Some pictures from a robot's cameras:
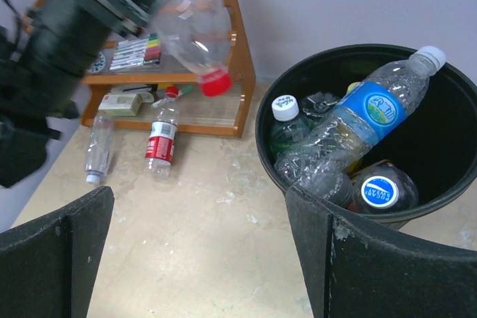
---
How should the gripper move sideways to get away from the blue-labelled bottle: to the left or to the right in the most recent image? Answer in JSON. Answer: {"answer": "left"}
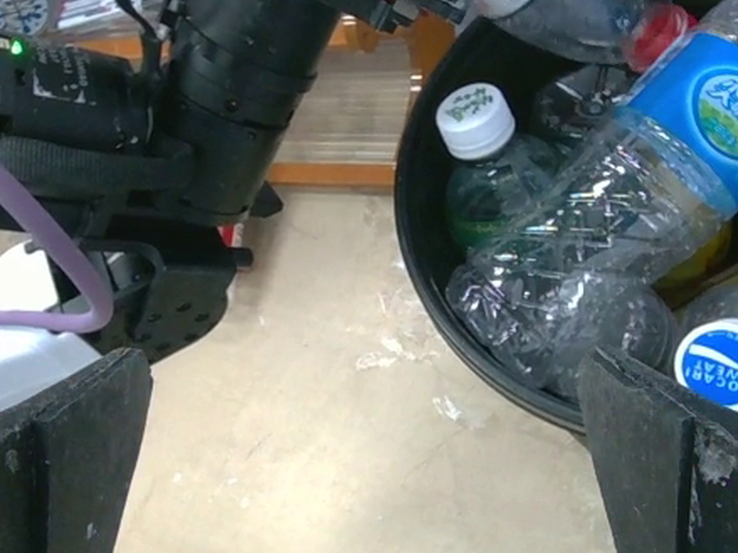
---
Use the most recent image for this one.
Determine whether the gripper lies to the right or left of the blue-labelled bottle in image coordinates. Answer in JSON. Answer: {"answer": "left"}
